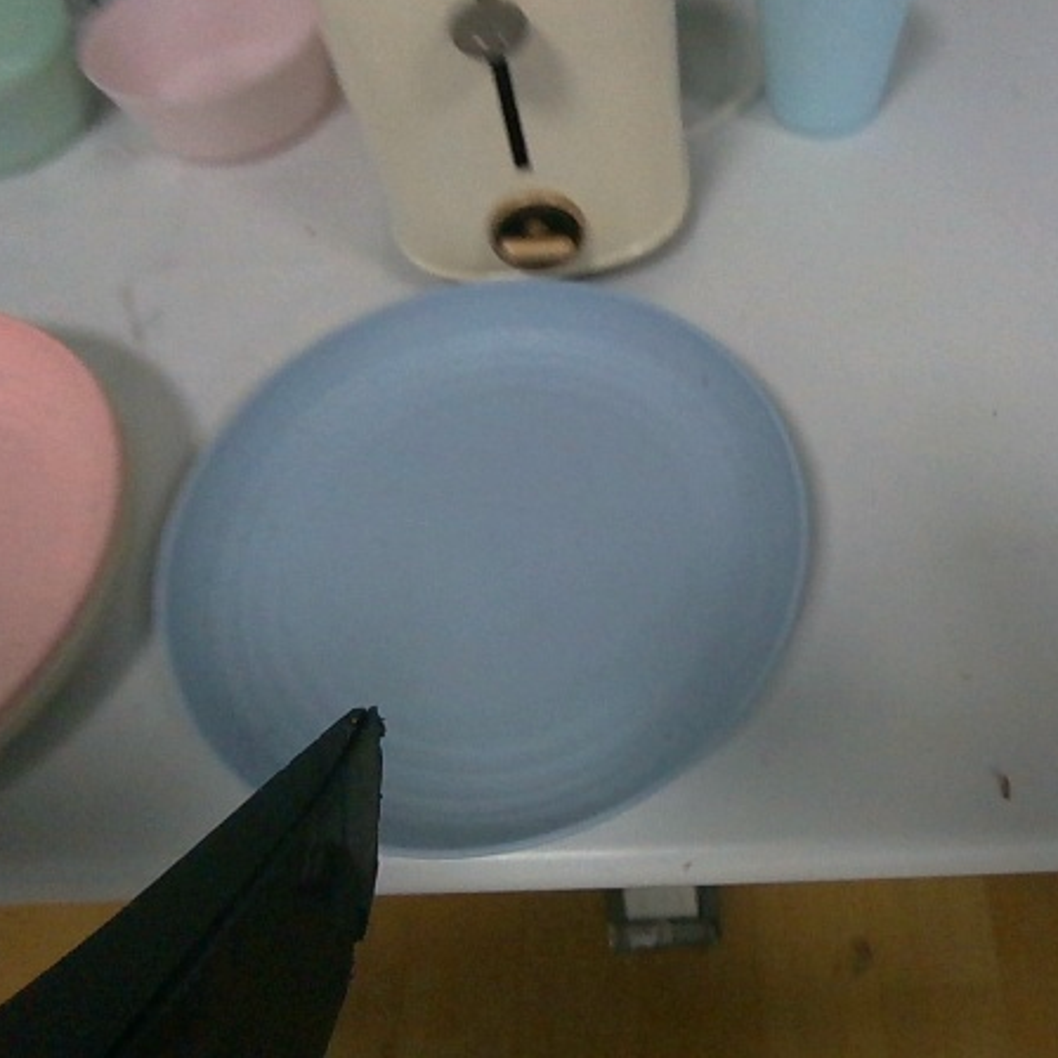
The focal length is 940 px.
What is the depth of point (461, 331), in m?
0.397
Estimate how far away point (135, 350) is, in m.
0.420
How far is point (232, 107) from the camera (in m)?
0.454
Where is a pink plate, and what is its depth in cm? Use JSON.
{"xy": [8, 445], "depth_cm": 38.7}
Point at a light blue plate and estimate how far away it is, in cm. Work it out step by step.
Pixel: (506, 516)
Opposite edges: (193, 712), (781, 418)
Size in the image = sqrt((781 - 193)**2 + (712 - 418)**2) = 657 px
Real size ~ 22.8 cm
Distance = focal length * real size / size in the image = 940 * 22.8 / 657 = 32.6 cm
